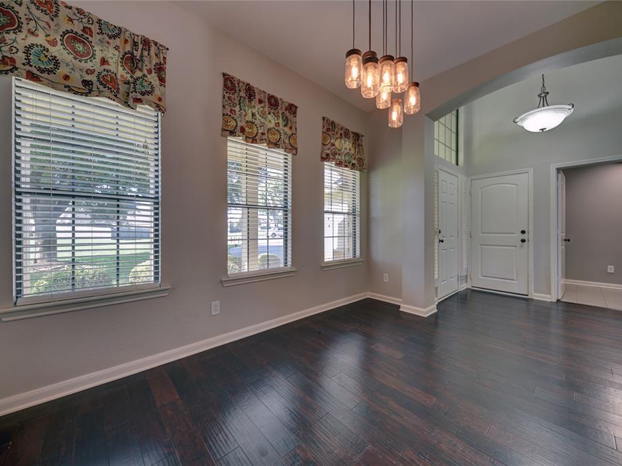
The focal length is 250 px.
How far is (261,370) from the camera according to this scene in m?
1.92

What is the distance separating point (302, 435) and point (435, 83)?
3.63 m

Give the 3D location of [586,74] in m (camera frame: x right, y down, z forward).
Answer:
(3.81, -2.19, 3.41)

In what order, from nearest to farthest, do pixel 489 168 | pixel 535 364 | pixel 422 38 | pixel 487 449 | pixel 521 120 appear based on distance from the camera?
pixel 487 449, pixel 535 364, pixel 422 38, pixel 521 120, pixel 489 168

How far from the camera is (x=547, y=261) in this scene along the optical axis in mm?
3632

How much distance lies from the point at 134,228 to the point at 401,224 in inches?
122

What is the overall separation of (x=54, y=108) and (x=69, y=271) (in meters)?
1.09

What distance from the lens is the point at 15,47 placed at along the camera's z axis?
1.48 meters

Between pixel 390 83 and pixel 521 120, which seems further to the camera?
pixel 521 120

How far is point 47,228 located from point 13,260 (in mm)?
250

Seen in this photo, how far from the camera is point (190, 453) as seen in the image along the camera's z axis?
1.22 m

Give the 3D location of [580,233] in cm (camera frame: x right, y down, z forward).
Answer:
(512, 0, 467)

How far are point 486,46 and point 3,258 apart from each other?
4.24 m

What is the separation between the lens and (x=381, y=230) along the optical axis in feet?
12.3

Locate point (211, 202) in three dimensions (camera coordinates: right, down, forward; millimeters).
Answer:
(-921, -284, 2268)

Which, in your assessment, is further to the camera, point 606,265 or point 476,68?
point 606,265

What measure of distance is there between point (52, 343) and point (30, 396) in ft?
1.04

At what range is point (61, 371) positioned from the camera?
1638mm

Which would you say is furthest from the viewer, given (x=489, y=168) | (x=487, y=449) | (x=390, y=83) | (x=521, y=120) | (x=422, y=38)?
(x=489, y=168)

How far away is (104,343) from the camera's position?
1780mm

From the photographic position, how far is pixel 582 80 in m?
3.42

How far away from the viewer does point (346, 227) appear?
12.0ft

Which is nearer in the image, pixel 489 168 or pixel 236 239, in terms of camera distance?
pixel 236 239
